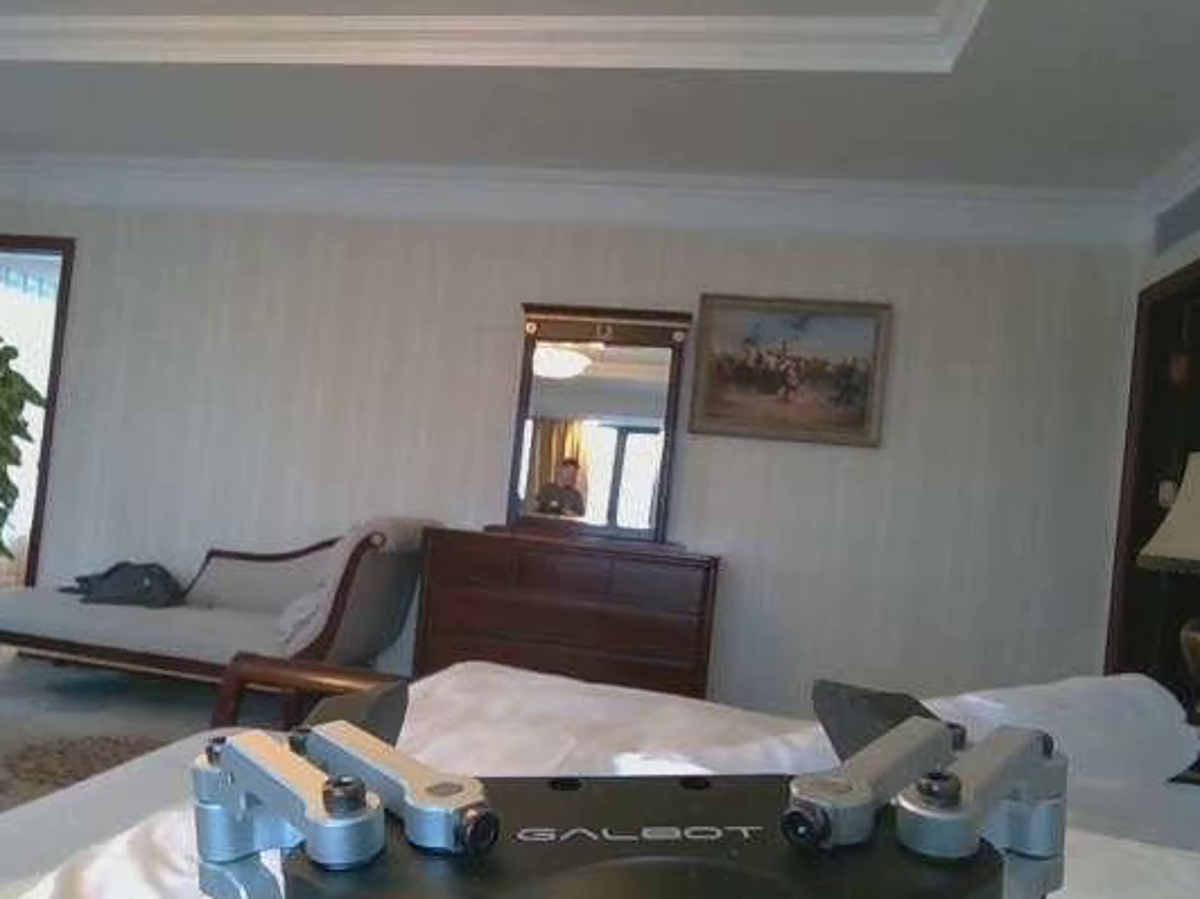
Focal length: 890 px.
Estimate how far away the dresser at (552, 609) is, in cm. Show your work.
Real size ≈ 109.4 cm
Opposite edges: (421, 599), (710, 622)
Apparent size = √((710 - 421)² + (622 - 599)²) = 290 px
Distance from the camera = focal length × real size / apparent size = 890 × 109.4 / 290 = 335.7 cm
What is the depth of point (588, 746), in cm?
135.5
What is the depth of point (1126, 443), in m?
3.357
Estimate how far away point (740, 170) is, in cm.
359.4
